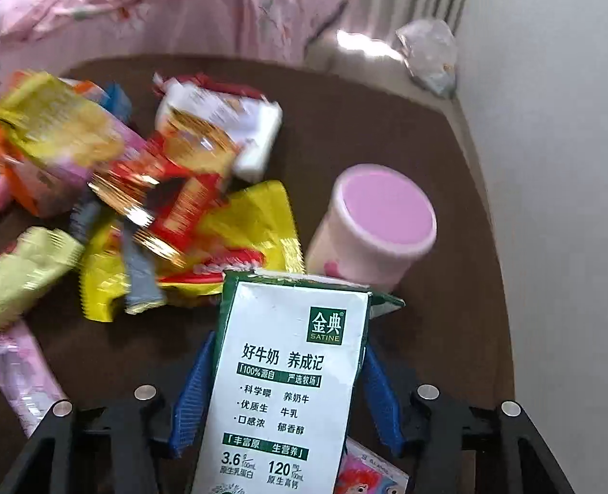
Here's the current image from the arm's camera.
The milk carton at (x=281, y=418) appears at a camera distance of eighty-three millimetres.
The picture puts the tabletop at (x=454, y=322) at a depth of one hundred seventy-three millimetres.
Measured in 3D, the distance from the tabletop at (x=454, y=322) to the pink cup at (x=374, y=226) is one hundred seven millimetres.
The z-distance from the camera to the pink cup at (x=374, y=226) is one hundred seventeen millimetres.
